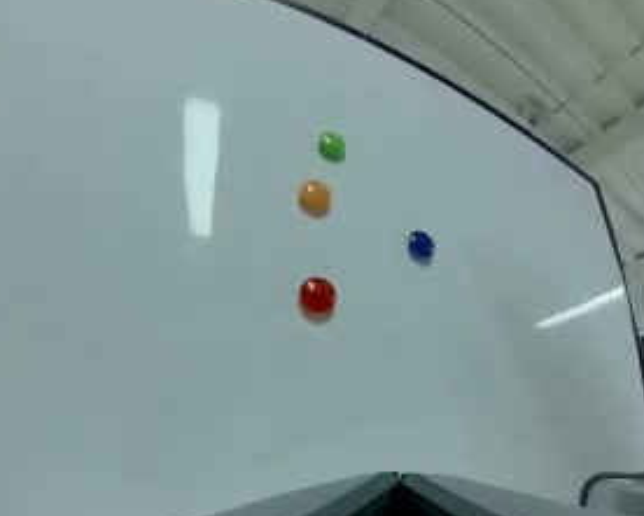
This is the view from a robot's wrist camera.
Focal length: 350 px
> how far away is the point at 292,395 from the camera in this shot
About 0.231 meters.
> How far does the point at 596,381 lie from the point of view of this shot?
Maybe 0.348 meters.
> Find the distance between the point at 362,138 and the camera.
Looks like 0.378 meters.
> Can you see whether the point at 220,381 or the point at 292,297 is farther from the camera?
It would be the point at 292,297.
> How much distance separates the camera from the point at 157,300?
It's roughly 0.232 meters from the lens.
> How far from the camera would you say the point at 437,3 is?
The point at 437,3 sits about 1.316 meters away.
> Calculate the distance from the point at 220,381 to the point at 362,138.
About 0.283 meters apart.
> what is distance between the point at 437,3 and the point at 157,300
Best guess: 1.667 meters.
